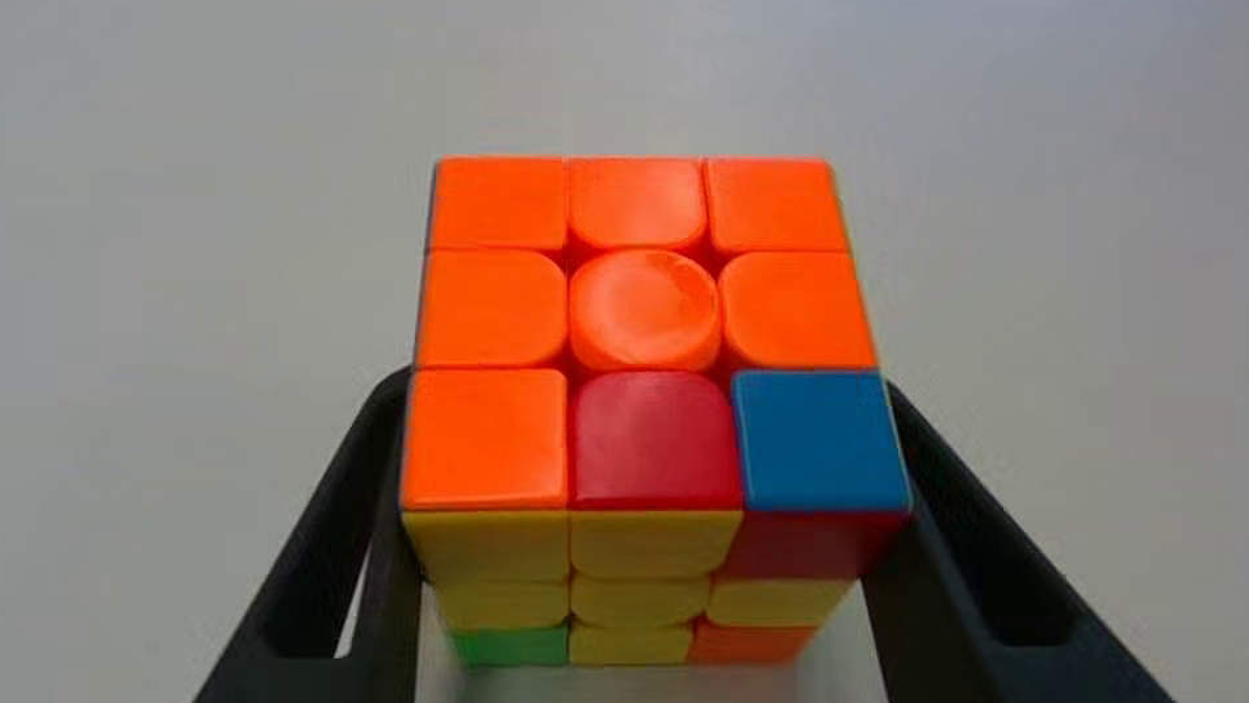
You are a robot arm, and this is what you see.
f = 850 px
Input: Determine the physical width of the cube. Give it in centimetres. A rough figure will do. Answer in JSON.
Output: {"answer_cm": 6}
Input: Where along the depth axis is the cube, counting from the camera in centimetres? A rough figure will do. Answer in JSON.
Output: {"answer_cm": 11}
